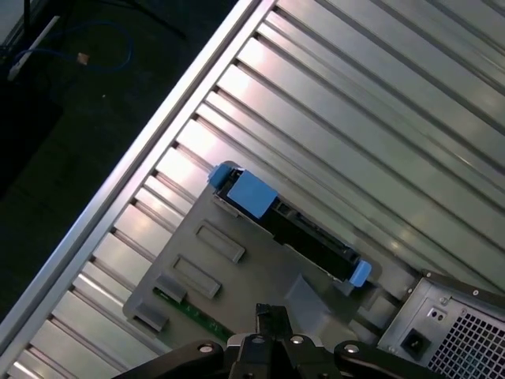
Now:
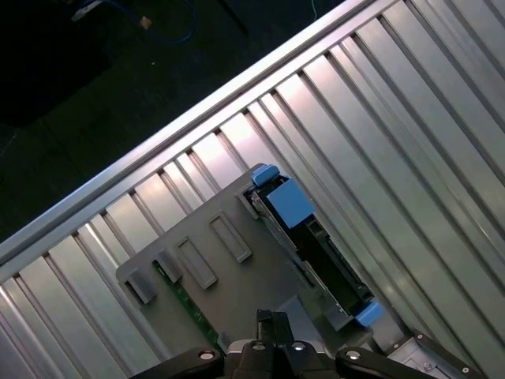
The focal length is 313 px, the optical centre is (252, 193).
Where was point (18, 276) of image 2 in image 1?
[31, 346]
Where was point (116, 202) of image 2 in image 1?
[101, 244]
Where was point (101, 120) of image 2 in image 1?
[72, 167]
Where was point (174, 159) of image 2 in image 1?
[143, 185]
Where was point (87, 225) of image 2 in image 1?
[80, 275]
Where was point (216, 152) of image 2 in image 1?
[182, 165]
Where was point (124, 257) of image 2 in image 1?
[126, 294]
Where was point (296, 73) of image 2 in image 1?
[232, 63]
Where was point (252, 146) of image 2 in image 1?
[214, 148]
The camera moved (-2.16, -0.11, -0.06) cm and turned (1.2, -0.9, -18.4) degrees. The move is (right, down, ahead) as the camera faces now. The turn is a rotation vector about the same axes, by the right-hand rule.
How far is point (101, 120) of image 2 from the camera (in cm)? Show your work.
Match in image 1: (72, 167)
Lens distortion: small
With the camera's turn undone = (72, 167) rotated by (-1.2, 0.9, 18.4) degrees = (95, 120)
Parallax in x = 95 - 101 = -6 px, too small to triangulate
Estimated depth ≈ 116.8 cm
